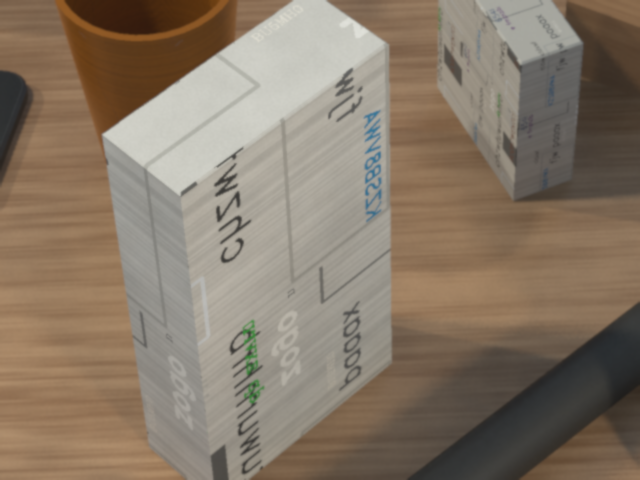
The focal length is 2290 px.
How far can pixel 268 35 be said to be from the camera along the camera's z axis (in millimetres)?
751

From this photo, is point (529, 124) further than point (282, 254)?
Yes

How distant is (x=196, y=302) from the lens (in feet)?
2.46

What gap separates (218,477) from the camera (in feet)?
2.72

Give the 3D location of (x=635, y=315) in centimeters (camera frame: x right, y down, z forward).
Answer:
(11.9, 2.8, 86.2)

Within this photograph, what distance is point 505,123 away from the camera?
909 mm

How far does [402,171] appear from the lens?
3.100 feet

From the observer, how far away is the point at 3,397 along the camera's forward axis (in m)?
0.88

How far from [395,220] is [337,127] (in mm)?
179

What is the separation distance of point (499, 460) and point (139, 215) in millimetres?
172

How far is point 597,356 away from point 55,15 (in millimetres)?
307

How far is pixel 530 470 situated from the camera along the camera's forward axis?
839 mm

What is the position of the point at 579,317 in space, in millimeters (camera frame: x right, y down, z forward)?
(101, 30, 894)

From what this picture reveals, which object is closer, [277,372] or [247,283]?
[247,283]

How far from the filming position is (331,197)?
776 millimetres

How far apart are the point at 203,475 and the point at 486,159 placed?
19.8 cm

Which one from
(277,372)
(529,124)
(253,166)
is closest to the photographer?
(253,166)
